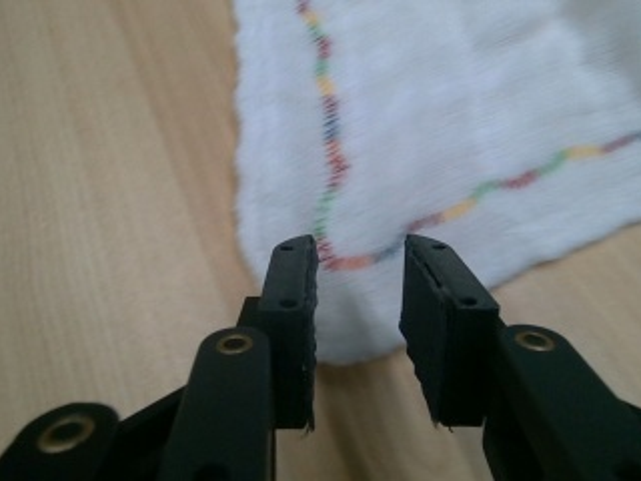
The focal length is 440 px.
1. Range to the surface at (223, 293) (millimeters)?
127 mm
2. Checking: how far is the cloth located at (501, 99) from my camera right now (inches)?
6.1 in
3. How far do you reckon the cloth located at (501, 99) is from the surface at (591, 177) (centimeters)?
4.1 cm
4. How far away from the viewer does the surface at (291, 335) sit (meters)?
0.071 m
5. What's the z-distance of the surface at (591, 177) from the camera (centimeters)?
14.3 cm
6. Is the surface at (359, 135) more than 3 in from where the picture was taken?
yes
